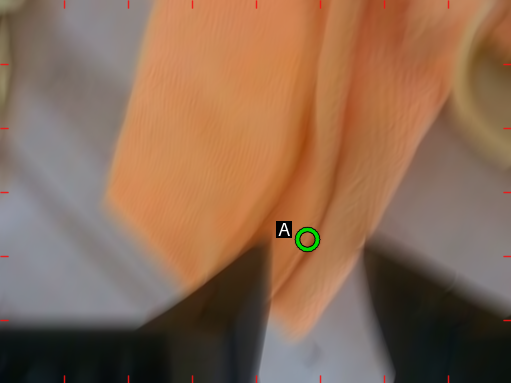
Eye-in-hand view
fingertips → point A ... 1.2 centimetres.
